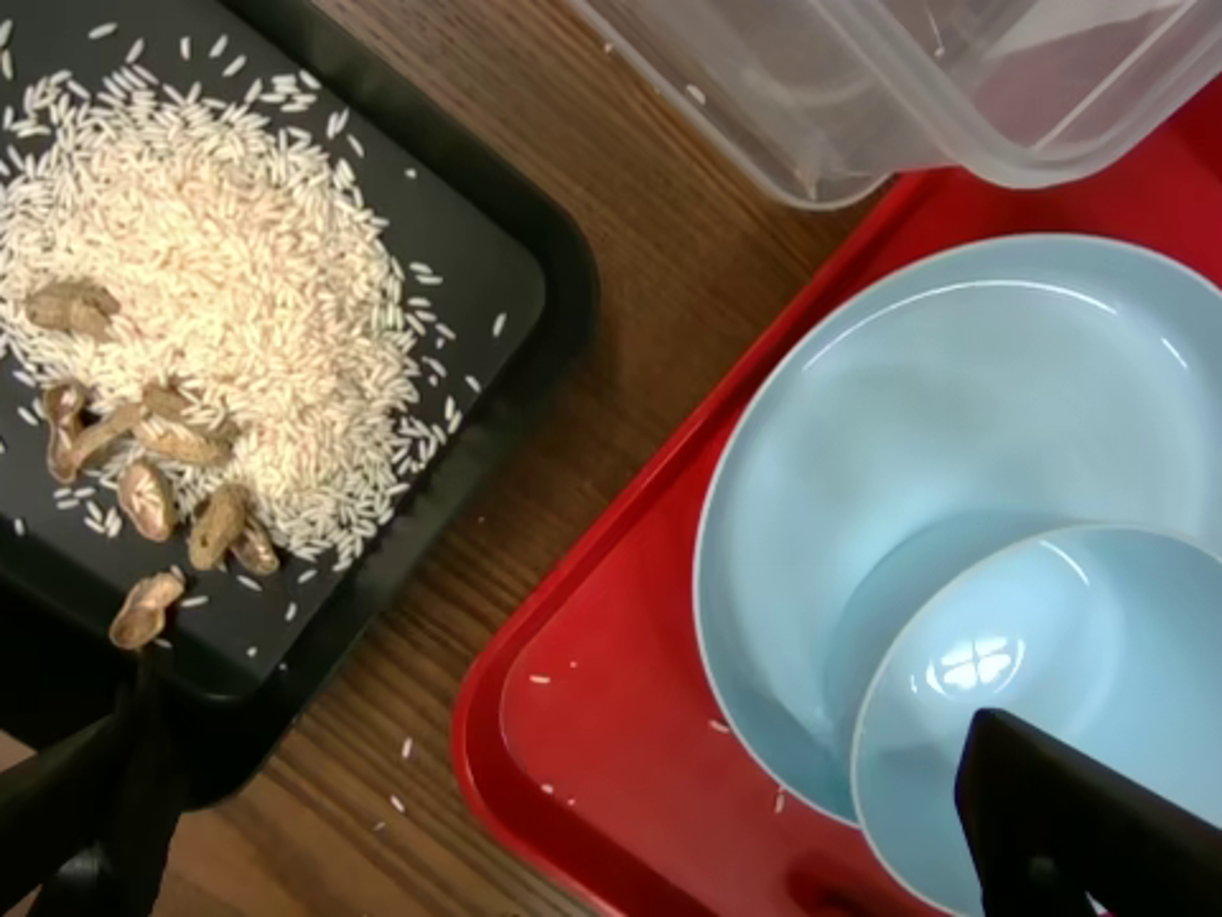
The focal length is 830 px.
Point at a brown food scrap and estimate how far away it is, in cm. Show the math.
Location: (220, 523)
Edges: (197, 569), (238, 487)
Apparent size = sqrt((238 - 197)^2 + (569 - 487)^2) = 92 px
True size: about 2.6 cm
Distance from the camera = focal length * true size / apparent size = 830 * 2.6 / 92 = 23.5 cm
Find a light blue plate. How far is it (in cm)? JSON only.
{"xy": [1039, 380], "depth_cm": 24.5}
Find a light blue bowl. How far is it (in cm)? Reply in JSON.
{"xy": [1103, 632], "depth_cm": 26.3}
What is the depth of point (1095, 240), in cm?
22.1
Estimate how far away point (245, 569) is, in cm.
24.0
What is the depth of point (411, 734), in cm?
25.9
